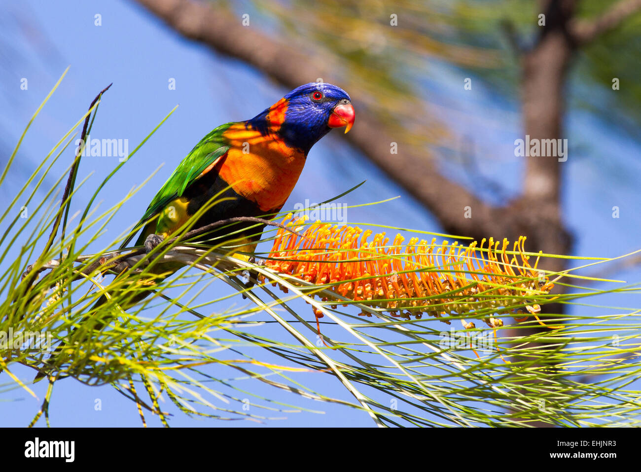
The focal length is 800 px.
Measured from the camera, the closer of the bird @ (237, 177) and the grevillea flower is the grevillea flower.
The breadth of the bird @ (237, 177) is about 0.072 metres.
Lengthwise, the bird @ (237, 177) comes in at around 0.305 metres.
